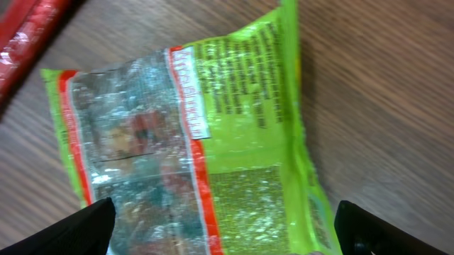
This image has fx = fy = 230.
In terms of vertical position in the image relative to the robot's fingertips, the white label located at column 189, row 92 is further up.
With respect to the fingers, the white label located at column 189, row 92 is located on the left.
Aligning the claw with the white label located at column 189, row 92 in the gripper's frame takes 0.019 m to the left and 0.037 m up.
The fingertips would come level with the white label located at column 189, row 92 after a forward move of 0.048 m.
